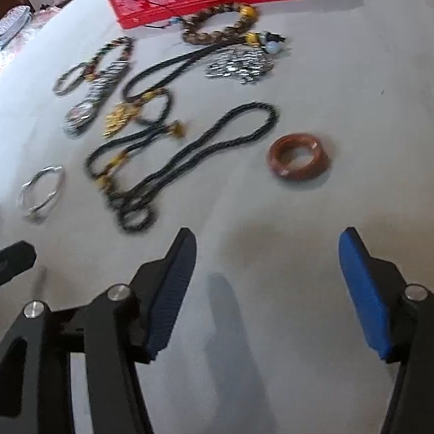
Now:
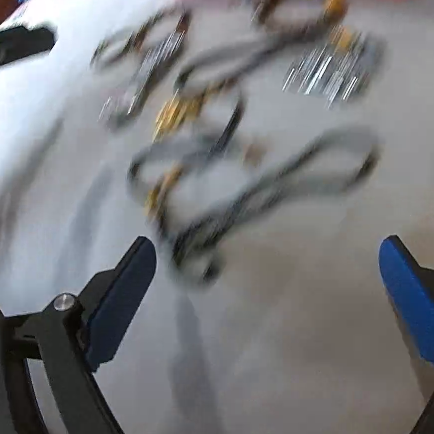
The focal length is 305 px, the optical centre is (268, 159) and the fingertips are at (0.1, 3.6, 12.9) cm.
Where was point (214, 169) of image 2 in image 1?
[149, 149]
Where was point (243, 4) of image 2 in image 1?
[175, 26]
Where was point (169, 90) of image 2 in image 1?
[115, 101]
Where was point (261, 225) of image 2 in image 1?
[185, 180]
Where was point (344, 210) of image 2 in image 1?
[250, 158]
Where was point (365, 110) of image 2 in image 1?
[269, 87]
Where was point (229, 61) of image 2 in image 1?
[162, 71]
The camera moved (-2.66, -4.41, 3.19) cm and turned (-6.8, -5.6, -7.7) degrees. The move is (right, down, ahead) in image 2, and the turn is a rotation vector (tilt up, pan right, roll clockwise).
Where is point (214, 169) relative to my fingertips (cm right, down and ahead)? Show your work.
Same point in image 1: (149, 149)
Lens distortion: small
Without the rotation = (149, 149) rotated by (6.8, 5.6, 7.7) degrees = (186, 100)
Parallax in y = 100 - 169 = -69 px
Pixels from centre = 100 - 159 = -59 px
Depth = (focal length · move down - pixels from centre · move ahead) / parallax = (305 · (-4.41) - (-59) · 3.19) / (-69) = (-1345.05 - (-188.21)) / (-69) = -1156.84 / (-69) = 16.8 cm
Right of the camera = (x - centre x) · depth / focal length = (214 - 268) · 16.8 / 305 = -3.0 cm
Down from the camera = (y - centre y) · depth / focal length = (169 - 159) · 16.8 / 305 = 0.6 cm
From the fingertips = (right, down, depth) - fingertips = (-3.0, 0.6, 16.8) - (0.1, 3.6, 12.9) = (-3.1, -3.0, 3.9) cm
Between the fingers? no
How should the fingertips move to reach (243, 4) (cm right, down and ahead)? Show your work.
Same point in image 1: (175, 26)
Lens distortion: too large to triangulate
Depth by eye ≈ 24.7 cm
Right of the camera ≈ -2.2 cm
Down from the camera ≈ -13.8 cm
From the fingertips = (right, down, depth) - fingertips = (-2.2, -13.8, 24.7) - (0.1, 3.6, 12.9) = (-2.3, -17.4, 11.8) cm
Between the fingers? no
